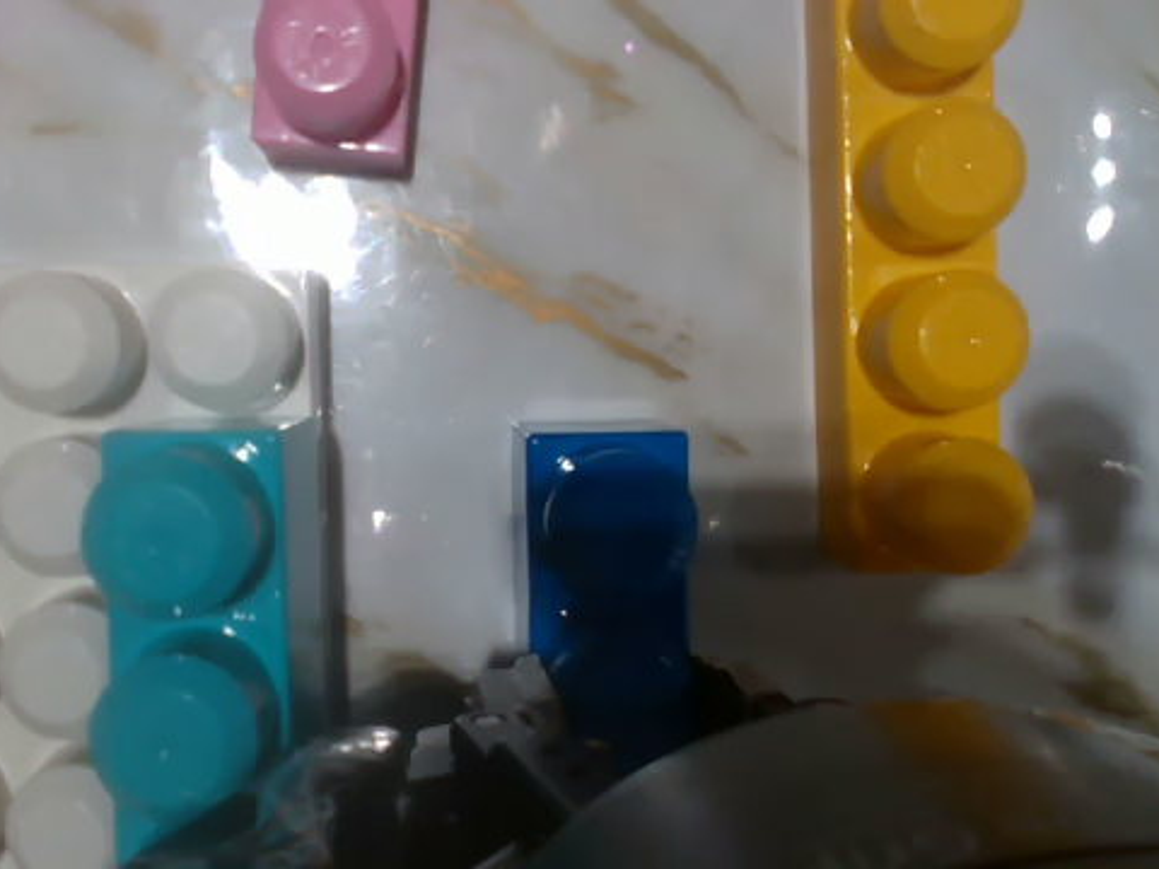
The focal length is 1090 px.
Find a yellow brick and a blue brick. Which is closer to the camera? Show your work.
Yellow brick: at (918, 146), depth ≈ 20.4 cm
Blue brick: at (612, 520), depth ≈ 18.1 cm
Compare the depths: 18.1 < 20.4
Closer to the camera: blue brick
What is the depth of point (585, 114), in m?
0.24
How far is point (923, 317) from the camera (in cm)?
20.6
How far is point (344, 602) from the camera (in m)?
0.25
